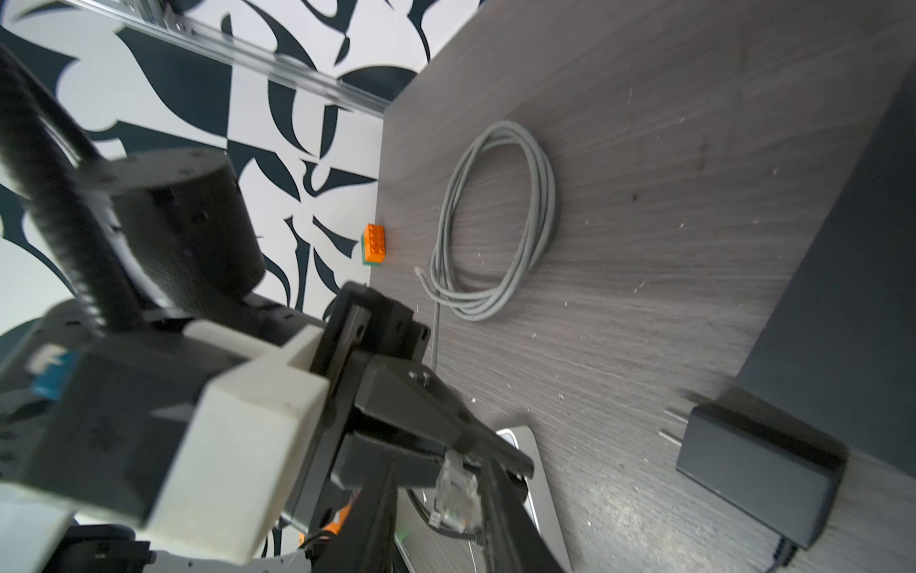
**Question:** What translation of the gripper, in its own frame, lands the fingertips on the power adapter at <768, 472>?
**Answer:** Right: 146 mm, down: 42 mm and forward: 28 mm.

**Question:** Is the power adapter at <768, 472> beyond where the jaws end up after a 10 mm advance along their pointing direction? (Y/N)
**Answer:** Y.

